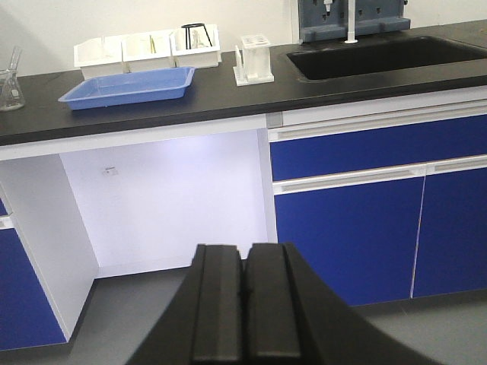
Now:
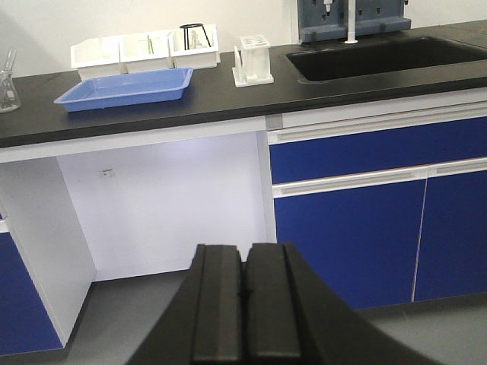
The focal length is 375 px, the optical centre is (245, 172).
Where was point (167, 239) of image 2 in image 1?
[169, 236]
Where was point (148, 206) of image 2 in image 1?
[150, 204]
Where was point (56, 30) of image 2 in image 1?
[60, 30]
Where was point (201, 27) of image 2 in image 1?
[202, 27]
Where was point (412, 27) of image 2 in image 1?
[412, 27]
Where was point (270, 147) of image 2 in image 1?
[271, 144]
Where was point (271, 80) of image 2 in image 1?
[271, 79]
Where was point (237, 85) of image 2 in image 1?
[238, 84]
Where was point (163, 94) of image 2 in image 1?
[166, 93]
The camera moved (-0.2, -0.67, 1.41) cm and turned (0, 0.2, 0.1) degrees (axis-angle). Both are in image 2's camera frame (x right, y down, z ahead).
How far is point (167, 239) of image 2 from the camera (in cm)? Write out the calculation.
Match in image 1: (169, 236)
Lens distortion: small
With the camera's turn undone = (169, 236) rotated by (0, -0.2, -0.1) degrees = (168, 236)
Disparity in y = 236 - 239 = -3 px, too small to triangulate
Depth by eye ≈ 141.1 cm
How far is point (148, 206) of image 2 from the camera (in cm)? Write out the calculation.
Match in image 1: (150, 204)
Lens distortion: small
With the camera's turn undone = (150, 204) rotated by (0, -0.2, -0.1) degrees = (149, 204)
Disparity in y = 204 - 206 = -2 px, too small to triangulate
Depth by eye ≈ 134.5 cm
